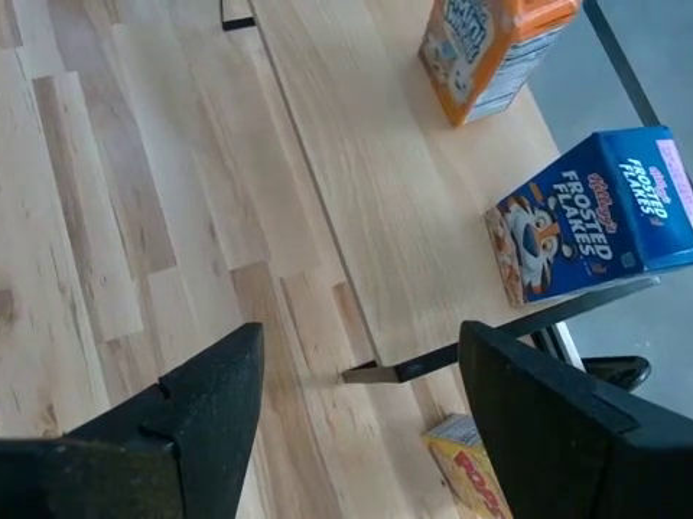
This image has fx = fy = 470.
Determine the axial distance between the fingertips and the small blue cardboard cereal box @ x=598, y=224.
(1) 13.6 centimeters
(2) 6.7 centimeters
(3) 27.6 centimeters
(1) 13.6 centimeters
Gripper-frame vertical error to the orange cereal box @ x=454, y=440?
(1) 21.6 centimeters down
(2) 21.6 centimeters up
(1) 21.6 centimeters down
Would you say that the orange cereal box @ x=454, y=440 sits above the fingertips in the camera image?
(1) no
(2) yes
(1) no
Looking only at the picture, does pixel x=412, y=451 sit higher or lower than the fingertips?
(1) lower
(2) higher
(1) lower
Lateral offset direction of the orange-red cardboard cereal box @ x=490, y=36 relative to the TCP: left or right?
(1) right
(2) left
(1) right
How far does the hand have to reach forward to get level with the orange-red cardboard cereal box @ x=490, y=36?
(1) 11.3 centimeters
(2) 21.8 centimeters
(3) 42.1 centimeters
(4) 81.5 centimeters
(2) 21.8 centimeters
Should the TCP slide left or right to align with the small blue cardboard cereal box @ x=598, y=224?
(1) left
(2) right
(2) right
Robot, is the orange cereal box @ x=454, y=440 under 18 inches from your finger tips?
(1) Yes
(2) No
(1) Yes
